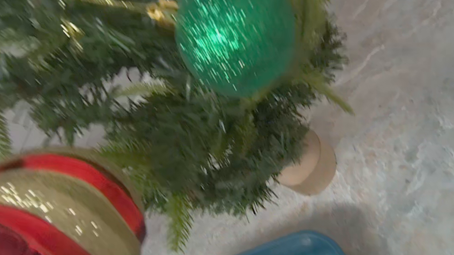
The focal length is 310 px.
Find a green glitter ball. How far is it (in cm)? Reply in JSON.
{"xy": [236, 25], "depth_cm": 13.5}
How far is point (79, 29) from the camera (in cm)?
17.9
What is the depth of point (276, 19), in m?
0.14
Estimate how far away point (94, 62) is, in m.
0.19
